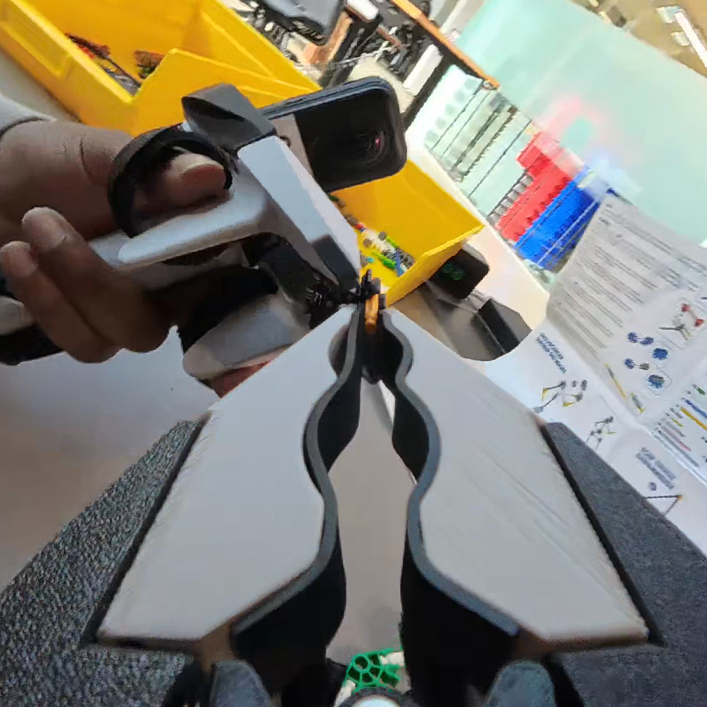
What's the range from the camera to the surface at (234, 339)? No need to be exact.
0.20 m.
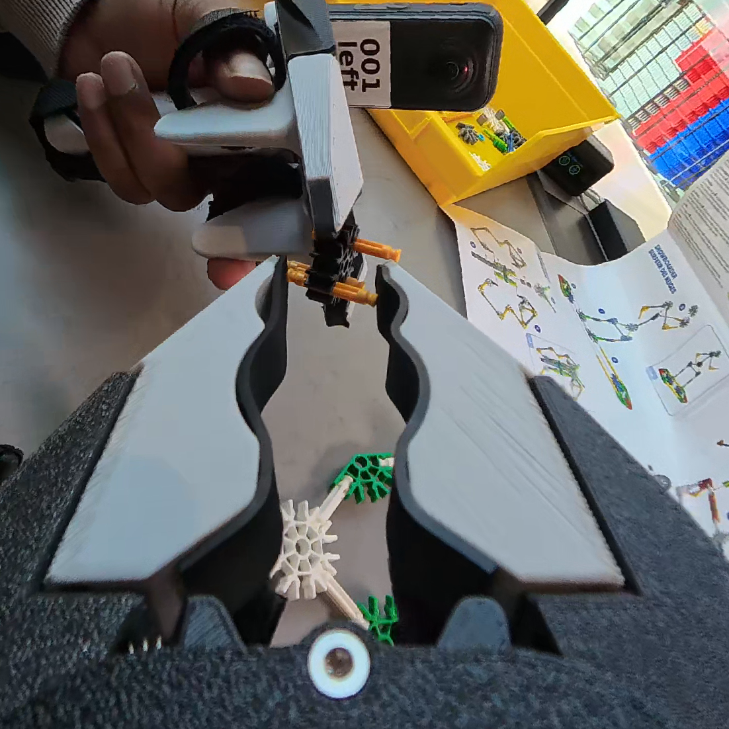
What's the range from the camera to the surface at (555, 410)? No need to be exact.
0.09 m.
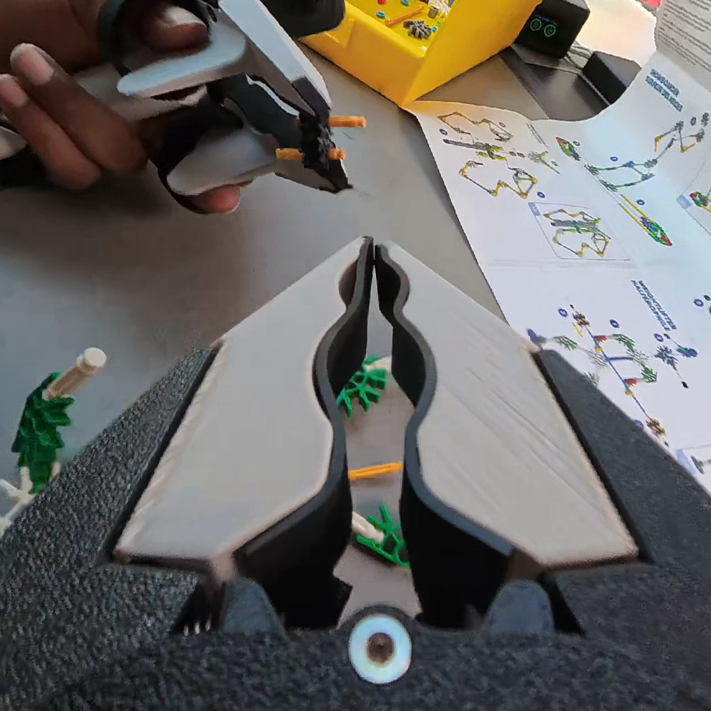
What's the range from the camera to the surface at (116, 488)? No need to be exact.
0.08 m.
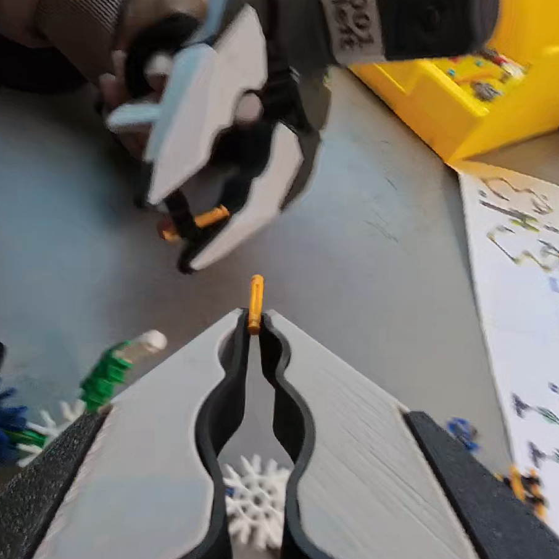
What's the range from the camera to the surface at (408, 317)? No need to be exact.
0.31 m.
